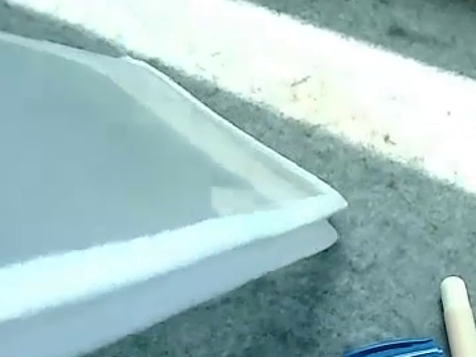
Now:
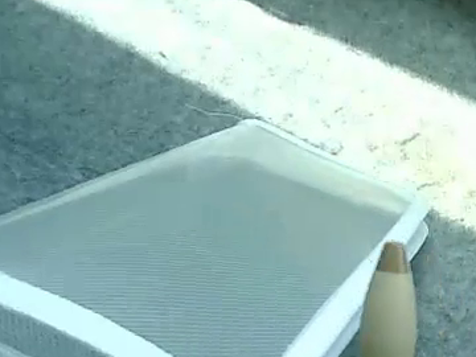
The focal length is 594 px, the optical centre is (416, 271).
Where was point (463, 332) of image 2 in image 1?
[371, 281]
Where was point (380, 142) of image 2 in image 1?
[265, 83]
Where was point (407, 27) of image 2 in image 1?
out of view
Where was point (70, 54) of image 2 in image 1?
out of view
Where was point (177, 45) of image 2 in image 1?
out of view
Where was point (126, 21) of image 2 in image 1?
out of view
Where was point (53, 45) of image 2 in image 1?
out of view
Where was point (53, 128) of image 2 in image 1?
out of view
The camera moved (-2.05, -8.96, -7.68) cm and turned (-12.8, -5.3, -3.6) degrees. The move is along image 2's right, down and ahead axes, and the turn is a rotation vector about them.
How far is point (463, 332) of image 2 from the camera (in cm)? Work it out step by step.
Same point in image 1: (371, 281)
Lens distortion: small
Without the rotation = (371, 281) rotated by (12.8, 5.3, 3.6) degrees = (430, 145)
Parallax in y = 145 - 332 = -187 px
Pixels from centre = 145 - 271 = -126 px
Depth = (focal length × move down - pixels from centre × move ahead) / parallax = (594 × (-8.96) - (-126) × (-7.68)) / (-187) = (-5322.24 - 967.68) / (-187) = -6289.92 / (-187) = 33.6 cm
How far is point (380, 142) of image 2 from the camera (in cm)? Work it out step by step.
Same point in image 1: (265, 83)
Lens distortion: small
Without the rotation = (265, 83) rotated by (12.8, 5.3, 3.6) degrees = (327, -80)
Parallax in y = -80 - 142 = -222 px
Pixels from centre = -80 - 271 = -351 px
Depth = (focal length × move down - pixels from centre × move ahead) / parallax = (594 × (-8.96) - (-351) × (-7.68)) / (-222) = (-5322.24 - 2695.68) / (-222) = -8017.92 / (-222) = 36.1 cm
